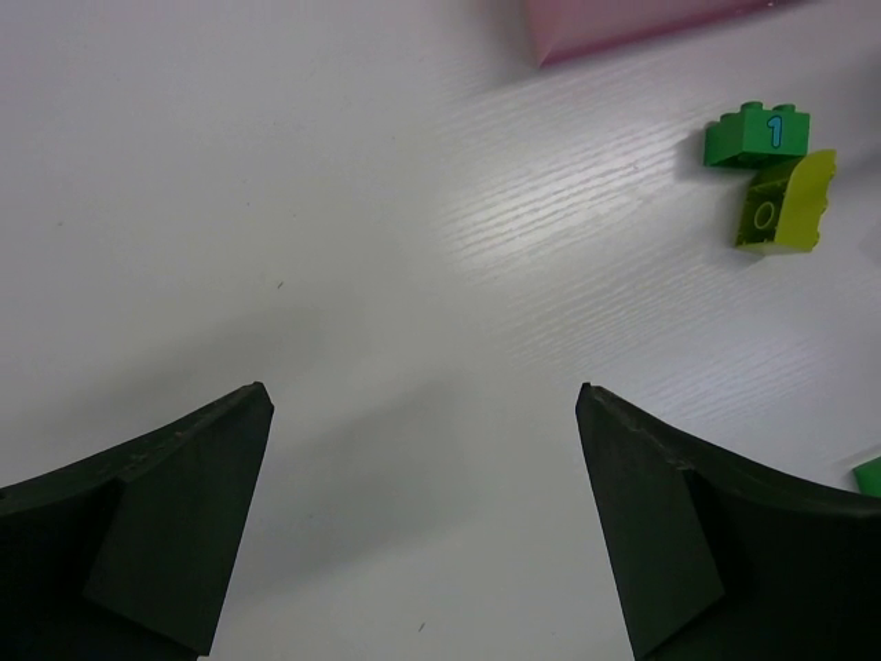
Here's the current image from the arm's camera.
To keep the yellow-green brick located at (782, 204) in view, which half of the photo should you cover, the left or right?
A) left
B) right
A
If this image were spun half a turn, would the gripper appear left of the yellow-green brick located at (782, 204)?
A) yes
B) no
B
To keep clear of the dark green brick located at (755, 135), should the operator jog the gripper to the right or left, as seen in the camera image?
A) right
B) left
B
